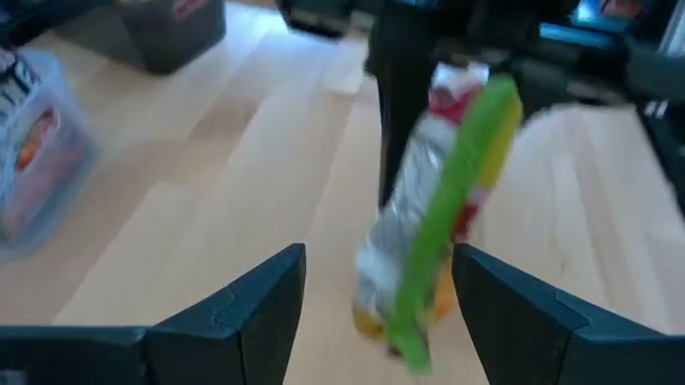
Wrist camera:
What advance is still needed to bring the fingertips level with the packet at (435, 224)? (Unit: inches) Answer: 1.2 in
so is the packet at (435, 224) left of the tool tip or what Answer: no
